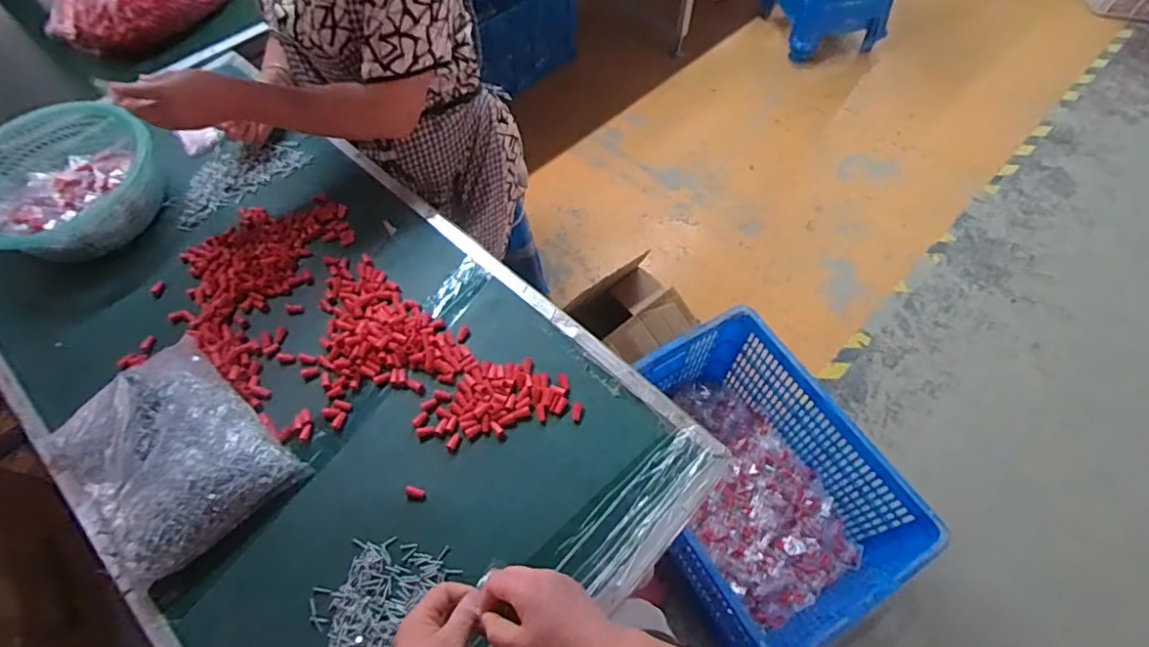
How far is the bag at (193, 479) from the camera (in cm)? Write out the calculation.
Edges: (90, 535), (256, 413)
True size ~ 25.0 cm
Size in the image = sqrt((256 - 90)**2 + (535 - 413)**2) = 206 px
Focal length ~ 560 px
Distance = focal length * true size / size in the image = 560 * 25.0 / 206 = 68.0 cm
